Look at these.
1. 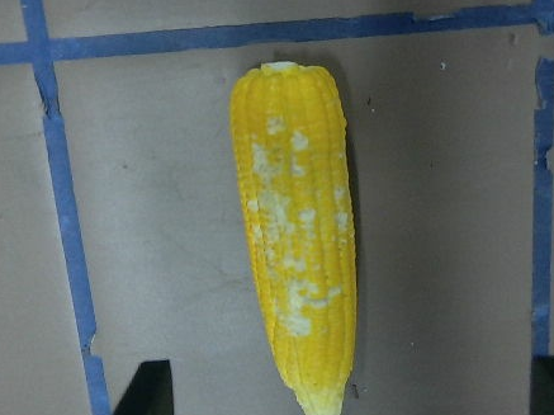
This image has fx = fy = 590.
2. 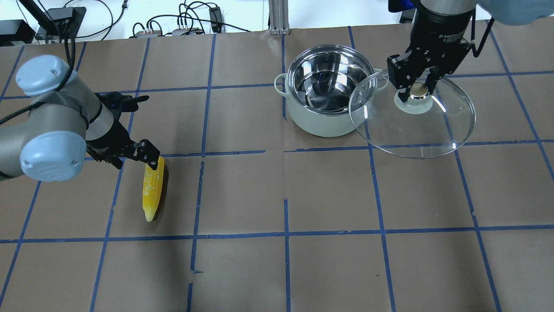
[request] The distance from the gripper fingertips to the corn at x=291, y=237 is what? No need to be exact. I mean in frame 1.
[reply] 4 in.
